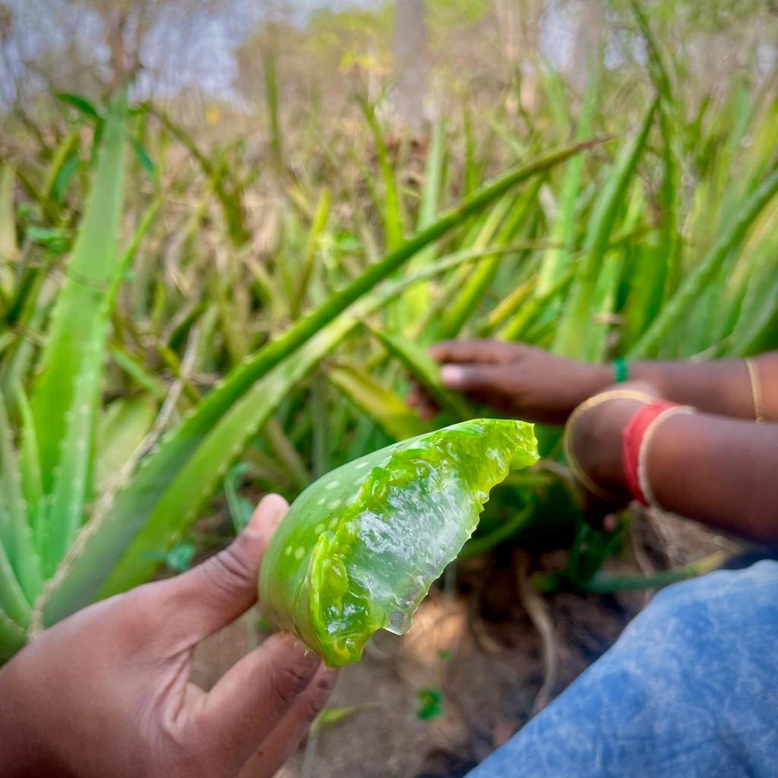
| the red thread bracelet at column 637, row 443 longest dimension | 5.3cm |
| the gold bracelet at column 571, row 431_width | 5.8cm |
